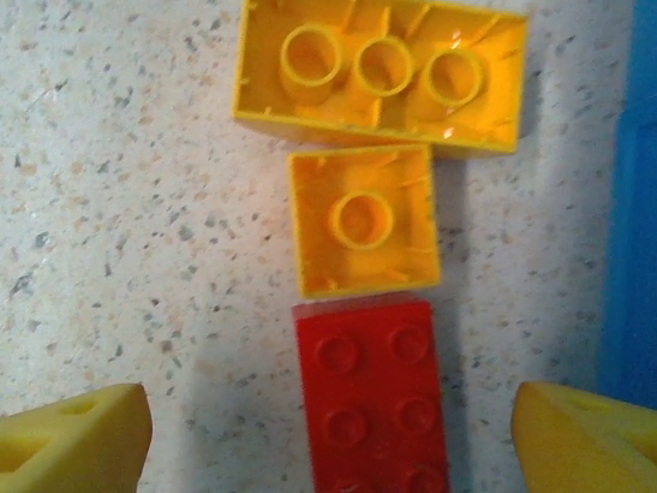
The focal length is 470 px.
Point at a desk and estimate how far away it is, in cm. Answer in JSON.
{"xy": [94, 179], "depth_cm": 11.7}
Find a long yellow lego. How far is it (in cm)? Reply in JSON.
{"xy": [381, 59], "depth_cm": 10.6}
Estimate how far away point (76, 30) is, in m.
0.116
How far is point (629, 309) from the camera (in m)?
0.104
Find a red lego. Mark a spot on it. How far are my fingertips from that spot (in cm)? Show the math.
Where the fingertips would meet: pixel (330, 407), depth ~ 9.3 cm
Red lego: pixel (376, 408), depth ~ 10.6 cm
Ahead = object depth - fingertip depth = 10.6 - 9.3 = 1.3 cm
Right of the fingertips ~ 1.1 cm
Down from the fingertips ~ 0.5 cm
Total distance = sqrt(ahead**2 + right**2 + down**2) = sqrt(1.3**2 + 1.1**2 + 0.5**2) = 1.8 cm
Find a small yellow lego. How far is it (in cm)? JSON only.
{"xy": [366, 221], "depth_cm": 10.6}
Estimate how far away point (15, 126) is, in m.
0.115
